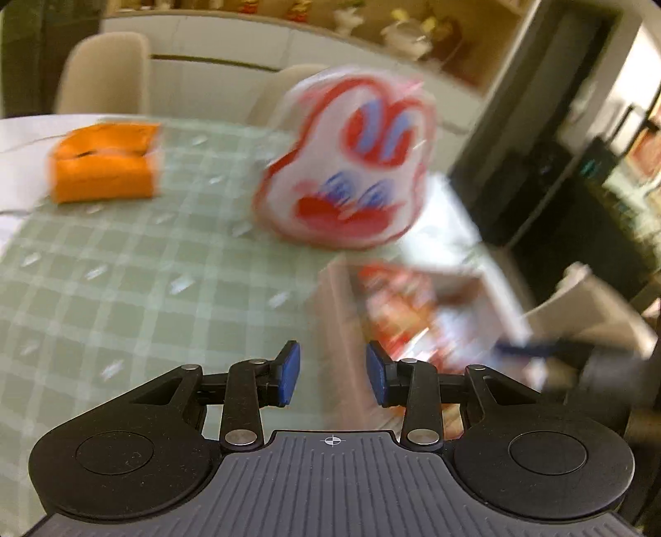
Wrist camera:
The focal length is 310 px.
distance camera pixel (136, 188)
Answer in centimeters.
=> It's 32.4 cm away.
How far does pixel (311, 401) lie from the point of view of this shot? Answer in centimeters.
=> Pixel (311, 401) sits about 25.1 cm away.
Are the camera and pixel (366, 29) less than 190 cm apart?
=> yes
From the camera's point of view, which is nearer: pixel (197, 383) or pixel (375, 264)?
=> Pixel (197, 383), by the look of it.
Tell me the distance from the camera to pixel (309, 286). Answer in centimeters.
=> I'd say 33.4 cm.
From the camera, how far is pixel (67, 268)? Answer in centimeters.
=> Maybe 23.9 cm.
